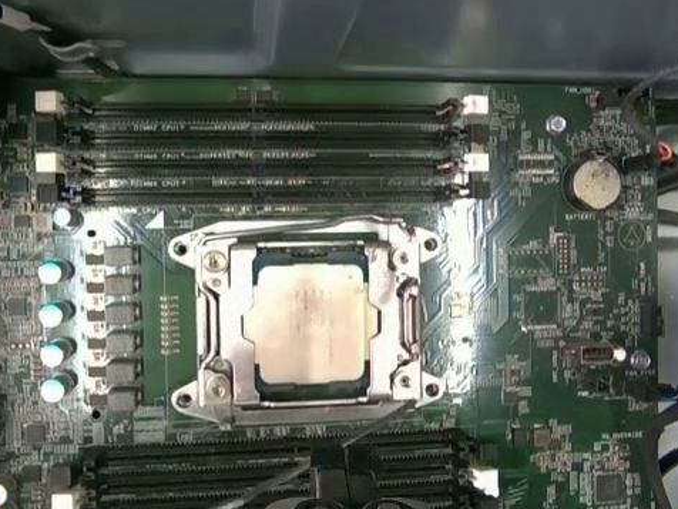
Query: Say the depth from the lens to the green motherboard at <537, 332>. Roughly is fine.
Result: 23 centimetres
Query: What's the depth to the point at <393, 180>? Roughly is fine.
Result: 22 centimetres
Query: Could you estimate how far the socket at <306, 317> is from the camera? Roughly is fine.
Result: 21 centimetres
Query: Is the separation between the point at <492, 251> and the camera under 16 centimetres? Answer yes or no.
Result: no
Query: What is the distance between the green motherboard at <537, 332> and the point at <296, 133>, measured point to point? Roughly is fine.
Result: 12 centimetres
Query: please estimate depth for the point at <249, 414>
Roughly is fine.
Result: 21 centimetres
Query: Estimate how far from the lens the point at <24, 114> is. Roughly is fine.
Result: 20 centimetres
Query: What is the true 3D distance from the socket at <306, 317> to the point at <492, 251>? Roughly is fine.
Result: 8 centimetres
